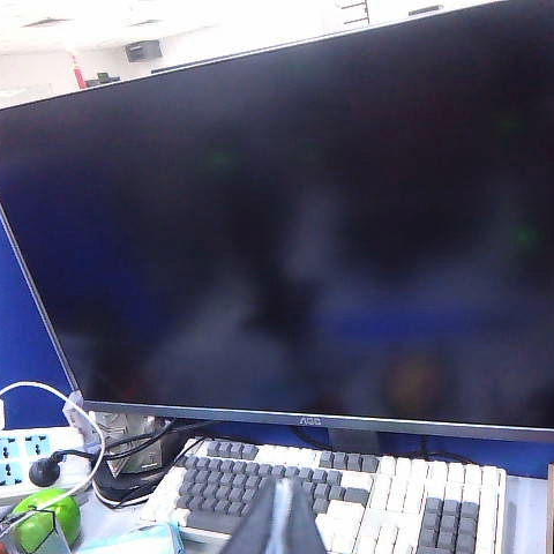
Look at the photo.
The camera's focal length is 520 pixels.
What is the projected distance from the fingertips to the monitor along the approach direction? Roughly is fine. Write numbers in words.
Thirteen inches.
